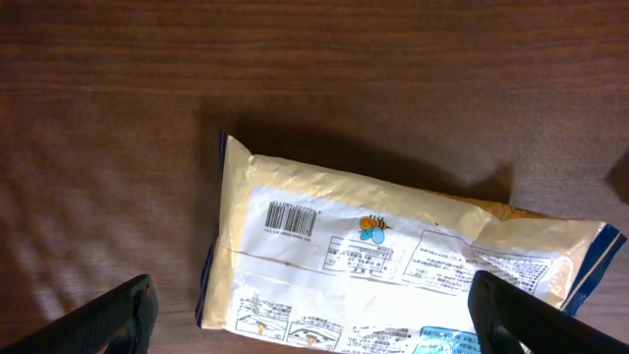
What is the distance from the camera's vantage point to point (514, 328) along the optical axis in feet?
0.248

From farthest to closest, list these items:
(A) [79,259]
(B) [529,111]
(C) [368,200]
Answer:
(A) [79,259] → (B) [529,111] → (C) [368,200]

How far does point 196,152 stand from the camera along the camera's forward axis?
0.188m

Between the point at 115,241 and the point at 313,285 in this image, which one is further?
the point at 115,241

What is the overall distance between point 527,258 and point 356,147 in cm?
11.4

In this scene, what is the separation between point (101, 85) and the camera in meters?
0.174

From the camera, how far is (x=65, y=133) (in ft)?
0.597

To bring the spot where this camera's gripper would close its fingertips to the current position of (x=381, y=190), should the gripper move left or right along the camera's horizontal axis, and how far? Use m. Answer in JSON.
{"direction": "right", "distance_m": 0.036}

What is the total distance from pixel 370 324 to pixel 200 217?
124 millimetres

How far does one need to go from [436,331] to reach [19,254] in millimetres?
271

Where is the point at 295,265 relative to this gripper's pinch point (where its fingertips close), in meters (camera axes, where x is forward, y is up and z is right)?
(0.078, -0.014, -0.010)

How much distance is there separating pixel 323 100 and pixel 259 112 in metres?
0.037

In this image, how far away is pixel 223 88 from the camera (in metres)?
0.177

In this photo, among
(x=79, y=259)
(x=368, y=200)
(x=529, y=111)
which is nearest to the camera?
(x=368, y=200)

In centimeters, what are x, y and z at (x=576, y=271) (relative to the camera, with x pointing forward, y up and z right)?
(17.9, -5.3, 14.8)

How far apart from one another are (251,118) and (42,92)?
11.5 cm

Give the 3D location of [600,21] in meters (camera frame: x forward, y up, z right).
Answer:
(0.173, 0.086, 0.155)

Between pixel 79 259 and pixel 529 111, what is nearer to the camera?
pixel 529 111

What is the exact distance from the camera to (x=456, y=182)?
200 millimetres

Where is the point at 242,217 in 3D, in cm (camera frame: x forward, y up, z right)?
(16.6, -2.1, -3.8)

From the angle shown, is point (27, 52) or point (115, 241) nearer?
point (27, 52)

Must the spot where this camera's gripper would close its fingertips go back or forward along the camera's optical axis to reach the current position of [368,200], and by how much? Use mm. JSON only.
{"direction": "forward", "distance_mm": 72}

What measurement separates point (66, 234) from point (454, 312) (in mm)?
247

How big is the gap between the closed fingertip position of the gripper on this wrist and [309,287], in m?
0.088

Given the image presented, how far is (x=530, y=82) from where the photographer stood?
182mm

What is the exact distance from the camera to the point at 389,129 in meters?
0.188

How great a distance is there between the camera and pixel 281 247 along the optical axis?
17.0cm
